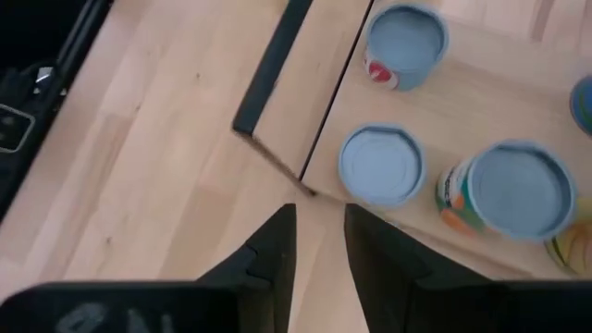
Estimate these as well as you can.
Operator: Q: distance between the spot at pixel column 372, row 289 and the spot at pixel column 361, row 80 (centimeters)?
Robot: 22.6 centimeters
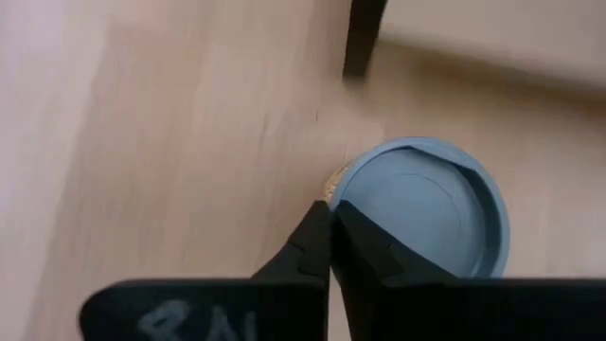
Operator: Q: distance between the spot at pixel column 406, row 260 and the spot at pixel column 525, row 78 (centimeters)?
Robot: 15.2 centimeters
